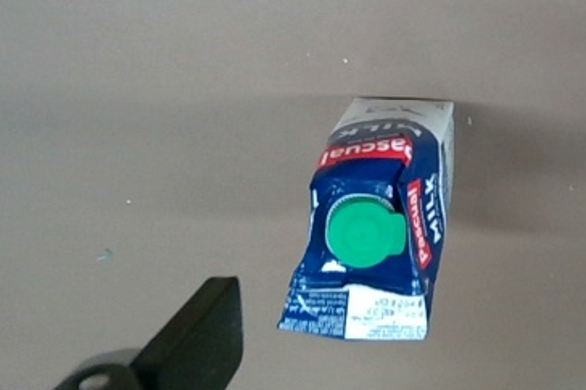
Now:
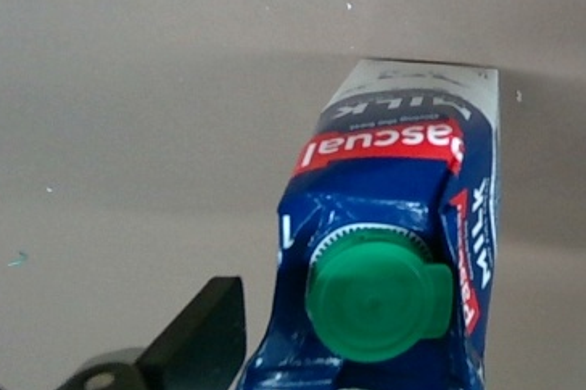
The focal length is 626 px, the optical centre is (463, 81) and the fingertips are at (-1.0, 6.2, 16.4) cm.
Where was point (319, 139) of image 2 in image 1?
[330, 149]
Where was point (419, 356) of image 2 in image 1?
[388, 265]
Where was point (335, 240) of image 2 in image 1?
[341, 203]
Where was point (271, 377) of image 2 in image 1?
[308, 280]
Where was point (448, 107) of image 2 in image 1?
[406, 129]
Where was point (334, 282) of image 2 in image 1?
[340, 224]
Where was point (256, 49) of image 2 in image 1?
[280, 94]
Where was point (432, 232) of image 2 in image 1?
[393, 198]
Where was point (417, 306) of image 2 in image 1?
[385, 236]
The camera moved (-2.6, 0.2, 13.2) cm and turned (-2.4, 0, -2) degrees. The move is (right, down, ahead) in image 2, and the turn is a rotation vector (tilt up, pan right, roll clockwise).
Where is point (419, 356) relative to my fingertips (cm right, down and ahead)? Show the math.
Match in image 1: (388, 265)
Lens distortion: small
With the camera's turn undone = (388, 265) rotated by (2.4, 0, 2) degrees = (383, 234)
Shift in y = 234 - 356 = -122 px
Pixels from centre = 234 - 81 = 153 px
Depth = (focal length * move down - pixels from centre * move ahead) / shift = (626 * 0.2 - 153 * 13.2) / (-122) = (125.2 - 2019.6) / (-122) = -1894.4 / (-122) = 15.5 cm
Right of the camera = (x - centre x) * depth / focal length = (419 - 463) * 15.5 / 626 = -1.1 cm
Down from the camera = (y - centre y) * depth / focal length = (356 - 81) * 15.5 / 626 = 6.8 cm
From the fingertips = (right, down, depth) - fingertips = (-1.1, 6.8, 15.5) - (-1.0, 6.2, 16.4) = (-0.1, 0.6, -0.9) cm
Would the fingertips close on that exact spot? yes
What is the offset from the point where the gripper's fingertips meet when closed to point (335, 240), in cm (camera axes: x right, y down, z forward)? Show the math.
Match in image 1: (341, 203)
Lens distortion: small
With the camera's turn undone = (341, 203) rotated by (2.4, 0, 2) degrees = (338, 172)
Shift in y = 172 - 240 = -68 px
Pixels from centre = 172 - 81 = 91 px
Depth = (focal length * move down - pixels from centre * move ahead) / shift = (626 * 0.2 - 91 * 13.2) / (-68) = (125.2 - 1201.2) / (-68) = -1076 / (-68) = 15.8 cm
Right of the camera = (x - centre x) * depth / focal length = (335 - 463) * 15.8 / 626 = -3.2 cm
Down from the camera = (y - centre y) * depth / focal length = (240 - 81) * 15.8 / 626 = 4.0 cm
From the fingertips = (right, down, depth) - fingertips = (-3.2, 4.0, 15.8) - (-1.0, 6.2, 16.4) = (-2.2, -2.2, -0.6) cm
Would the fingertips close on that exact spot? no
